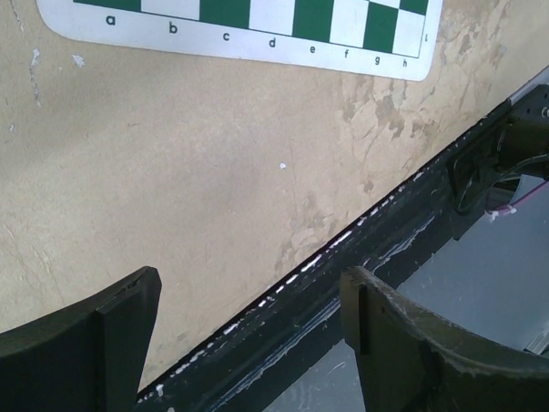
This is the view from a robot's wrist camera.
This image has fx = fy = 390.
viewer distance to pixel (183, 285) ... 30.8 centimeters
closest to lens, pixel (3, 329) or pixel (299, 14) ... Pixel (3, 329)
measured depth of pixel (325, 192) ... 36.1 centimeters
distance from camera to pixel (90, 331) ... 9.0 centimeters
